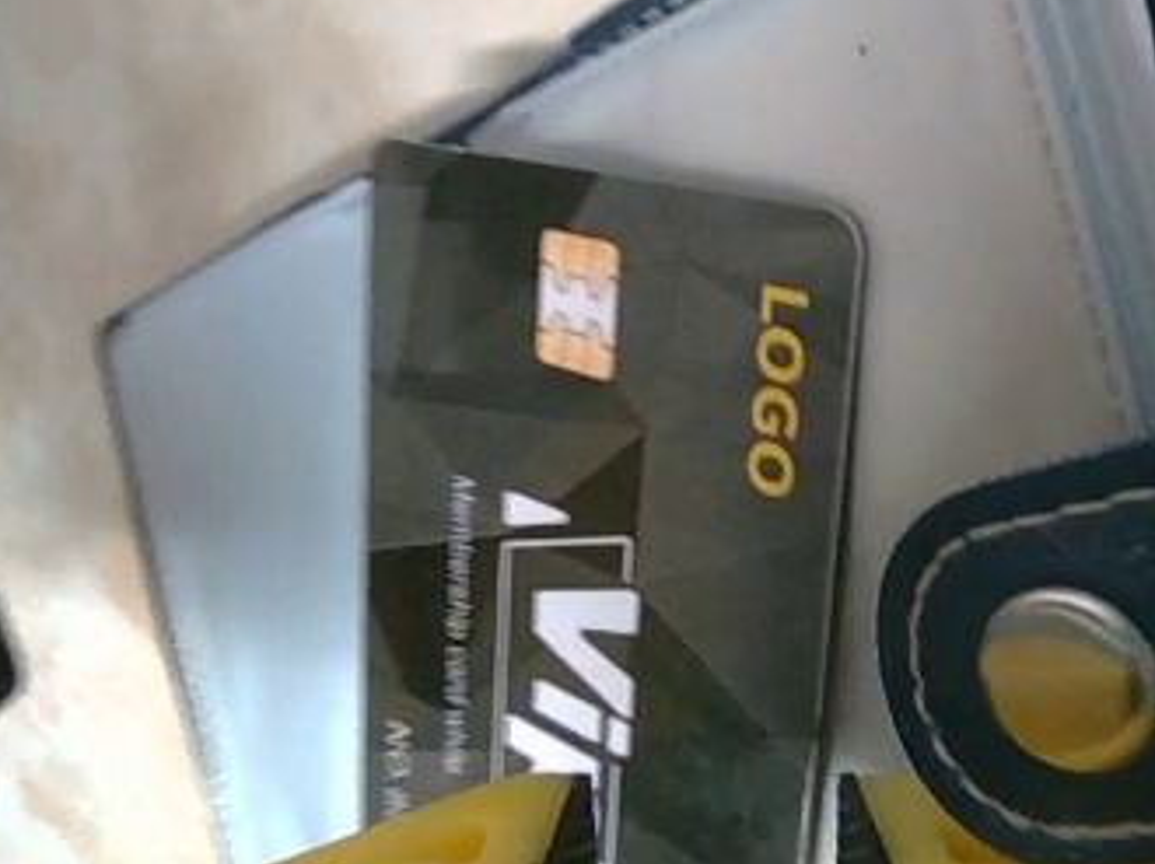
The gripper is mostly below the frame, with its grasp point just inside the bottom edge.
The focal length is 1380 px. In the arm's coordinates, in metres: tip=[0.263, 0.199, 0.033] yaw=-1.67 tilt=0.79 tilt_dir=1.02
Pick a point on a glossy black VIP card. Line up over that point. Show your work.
Glossy black VIP card: at (614, 358)
Where the gripper would land: (820, 786)
Gap right in the picture ≈ -0.018 m
Gap up in the picture ≈ 0.030 m
Picture right, in the arm's axes = (cos(yaw), sin(yaw)) = (cos(-1.67), sin(-1.67)) = (-0.099, -0.995)
Picture up, in the arm's axes = (-sin(yaw), cos(yaw)) = (0.995, -0.099)
Move = gap right · picture right + gap up · picture up = -0.018 · (-0.099, -0.995) + 0.030 · (0.995, -0.099) = (0.032, 0.015) m
New position = tip + move = (0.263, 0.199) + (0.032, 0.015) = (0.295, 0.214) m
Distance to move = √(0.032² + 0.015²) = 0.035 m
Already lined up (within 0.02 m)? 0.035 ≥ 0.02, so no
